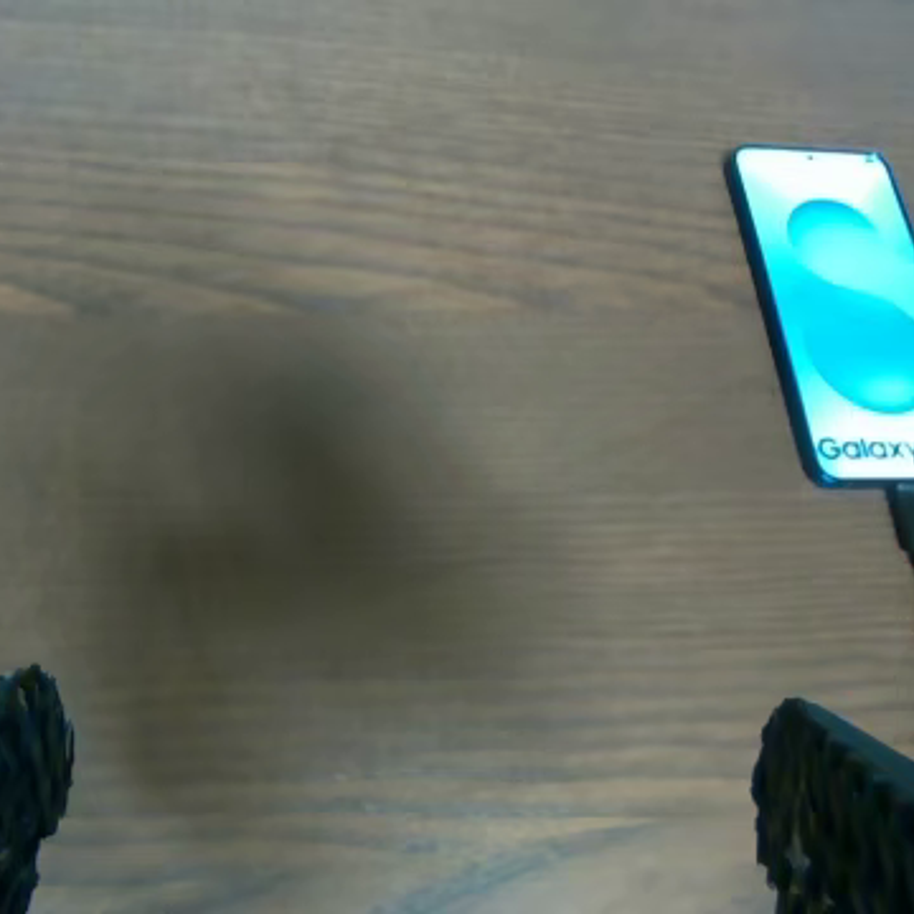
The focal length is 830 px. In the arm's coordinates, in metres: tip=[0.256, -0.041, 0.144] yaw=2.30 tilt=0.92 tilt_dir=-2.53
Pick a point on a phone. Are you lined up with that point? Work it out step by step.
Phone: at (872, 371)
Spot straight below the gripper: (322, 814)
Error right in the picture ~ 0.201 m
Error up in the picture ~ 0.157 m
Picture right, in the arm's axes = (cos(yaw), sin(yaw)) = (cos(2.30), sin(2.30)) = (-0.666, 0.746)
Picture up, in the arm's axes = (-sin(yaw), cos(yaw)) = (-0.746, -0.666)
Move = error right * picture right + error up * picture up = 0.201 * (-0.666, 0.746) + 0.157 * (-0.746, -0.666) = (-0.251, 0.045) m
Target = tip + move = (0.256, -0.041) + (-0.251, 0.045) = (0.005, 0.004) m
Length of the move = sqrt((-0.251)**2 + 0.045**2) = 0.255 m
Lined up (within 0.02 m)? 0.255 >= 0.02, so no
